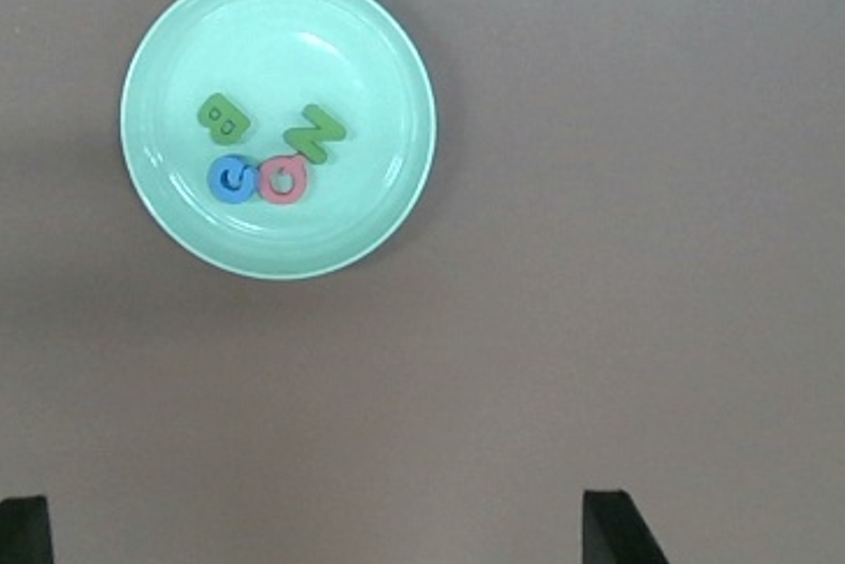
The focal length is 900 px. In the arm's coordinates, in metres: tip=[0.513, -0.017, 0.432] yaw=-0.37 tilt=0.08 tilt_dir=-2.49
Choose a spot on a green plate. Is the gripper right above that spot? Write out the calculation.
Green plate: at (275, 114)
Where the gripper would land: (380, 153)
Offset right in the image ~ -0.068 m
Offset up in the image ~ 0.026 m
Image right, in the arm's axes = (cos(yaw), sin(yaw)) = (cos(-0.37), sin(-0.37)) = (0.932, -0.362)
Image up, in the arm's axes = (-sin(yaw), cos(yaw)) = (0.362, 0.932)
Move = offset right * image right + offset up * image up = -0.068 * (0.932, -0.362) + 0.026 * (0.362, 0.932) = (-0.054, 0.049) m
New position = tip + move = (0.513, -0.017) + (-0.054, 0.049) = (0.459, 0.032) m
Length of the move = sqrt((-0.054)**2 + 0.049**2) = 0.073 m
Lined up (within 0.02 m)? 0.073 >= 0.02, so no
